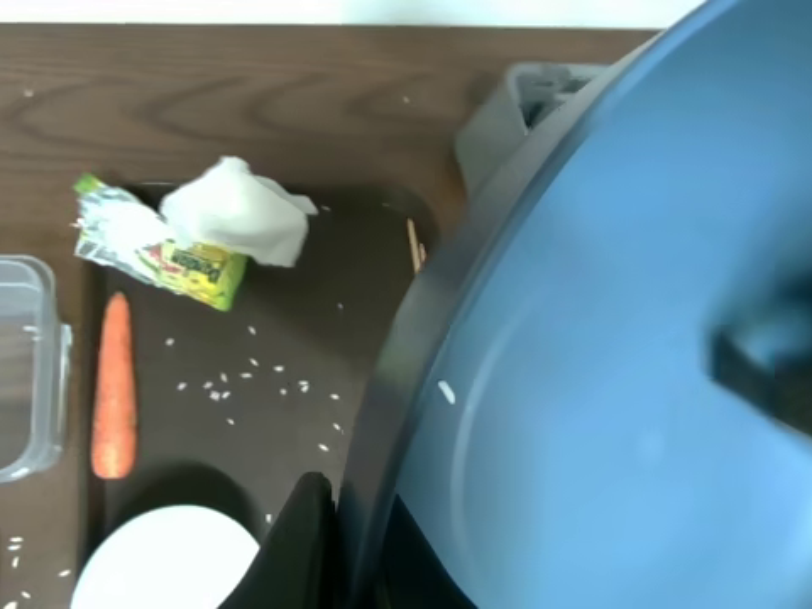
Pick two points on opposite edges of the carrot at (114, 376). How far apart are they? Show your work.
True size ≈ 13.3 cm
Opposite edges: (114, 295), (114, 477)
Size in the image = 477 - 295 = 182 px
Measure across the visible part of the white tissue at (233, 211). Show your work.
True size ≈ 10.9 cm
Opposite edges: (178, 189), (303, 241)
Size in the image = √((303 - 178)² + (241 - 189)²) = 135 px
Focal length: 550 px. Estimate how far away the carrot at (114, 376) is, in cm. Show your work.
Distance from the camera = focal length · true size / size in the image = 550 · 13.3 / 182 = 40.2 cm
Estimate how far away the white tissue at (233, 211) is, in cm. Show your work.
Distance from the camera = focal length · true size / size in the image = 550 · 10.9 / 135 = 44.4 cm
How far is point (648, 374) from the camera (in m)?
0.14
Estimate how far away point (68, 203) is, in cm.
44.8
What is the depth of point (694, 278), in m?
0.14
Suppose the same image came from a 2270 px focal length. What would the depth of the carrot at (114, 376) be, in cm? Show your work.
Distance from the camera = focal length · true size / size in the image = 2270 · 13.3 / 182 = 165.9 cm
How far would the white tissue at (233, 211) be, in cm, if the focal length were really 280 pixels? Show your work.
Distance from the camera = focal length · true size / size in the image = 280 · 10.9 / 135 = 22.6 cm
